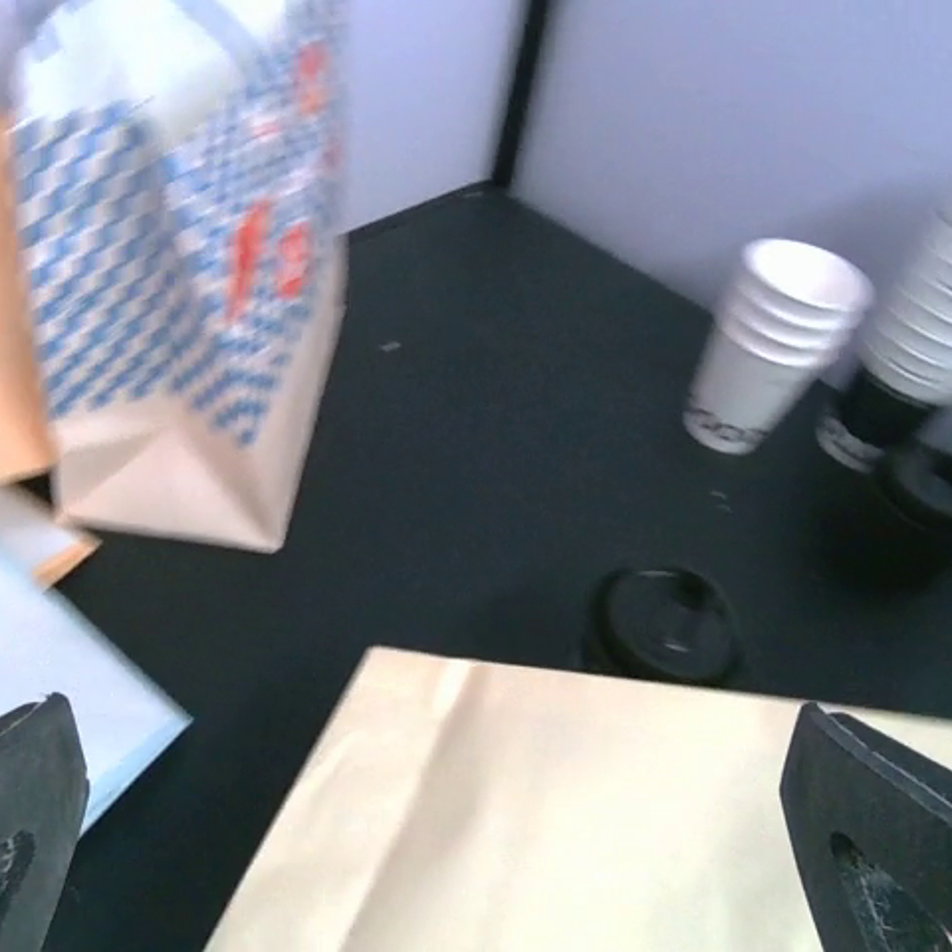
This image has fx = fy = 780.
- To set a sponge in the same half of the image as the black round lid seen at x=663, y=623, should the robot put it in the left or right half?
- Right.
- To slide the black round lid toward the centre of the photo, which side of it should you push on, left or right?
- Right.
